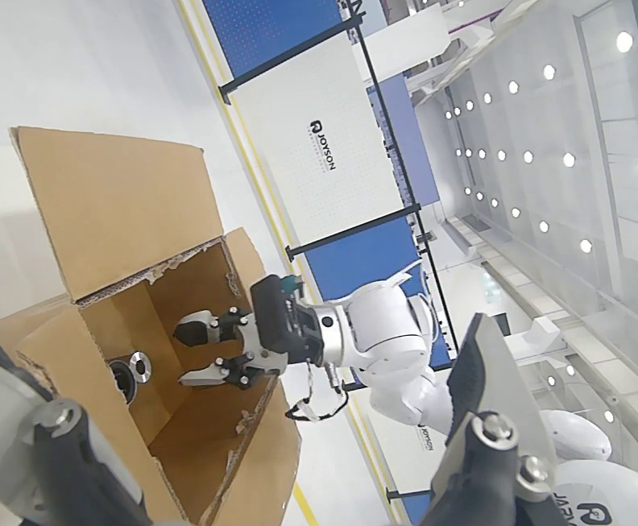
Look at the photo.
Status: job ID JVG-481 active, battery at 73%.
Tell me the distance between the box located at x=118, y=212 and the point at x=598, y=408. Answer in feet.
23.4

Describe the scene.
A white robot arm with a dark gripper reaches into an open cardboard box holding a couple of round metallic or dark parts. Behind it are blue and white panels on a black frame, in a bright room with many ceiling lights. The view is tilted sideways, and parts of the camera's own gripper show at the bottom edge.

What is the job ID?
The job ID is JVG-481.

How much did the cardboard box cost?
I can't tell the box's price from a photo.

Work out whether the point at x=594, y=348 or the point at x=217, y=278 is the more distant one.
point at x=594, y=348

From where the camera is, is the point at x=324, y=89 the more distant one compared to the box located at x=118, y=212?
Yes.

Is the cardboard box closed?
No, its flaps are open.

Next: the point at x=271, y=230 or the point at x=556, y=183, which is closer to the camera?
point at x=271, y=230

